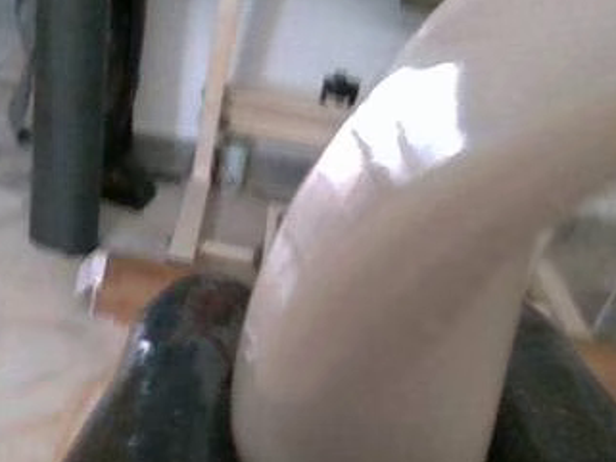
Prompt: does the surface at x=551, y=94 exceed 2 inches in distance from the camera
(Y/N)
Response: Y.

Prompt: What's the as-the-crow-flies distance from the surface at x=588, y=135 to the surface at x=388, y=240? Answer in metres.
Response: About 0.021 metres.

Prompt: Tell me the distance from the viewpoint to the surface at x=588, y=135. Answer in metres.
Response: About 0.075 metres.

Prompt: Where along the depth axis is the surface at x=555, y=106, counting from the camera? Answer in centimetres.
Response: About 7.6 centimetres.

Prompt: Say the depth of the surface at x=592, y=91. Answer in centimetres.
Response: About 7.4 centimetres.

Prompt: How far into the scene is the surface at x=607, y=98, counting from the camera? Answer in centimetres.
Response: About 7.4 centimetres.

